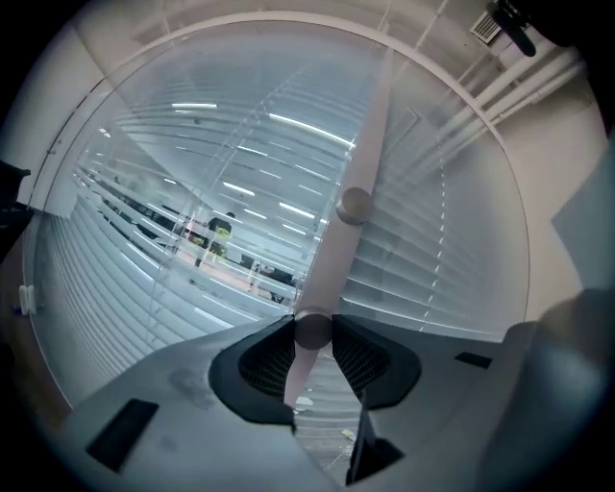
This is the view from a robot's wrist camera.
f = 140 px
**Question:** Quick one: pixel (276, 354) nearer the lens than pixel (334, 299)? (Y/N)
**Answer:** Y

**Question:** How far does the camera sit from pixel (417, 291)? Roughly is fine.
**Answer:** 15 cm

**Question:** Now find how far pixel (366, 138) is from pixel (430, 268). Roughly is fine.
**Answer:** 19 cm

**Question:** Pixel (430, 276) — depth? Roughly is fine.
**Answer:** 16 cm

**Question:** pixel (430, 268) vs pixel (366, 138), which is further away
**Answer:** pixel (430, 268)

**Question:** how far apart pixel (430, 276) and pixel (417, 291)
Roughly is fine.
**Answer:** 3 cm

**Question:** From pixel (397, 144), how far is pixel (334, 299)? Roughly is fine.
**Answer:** 24 cm

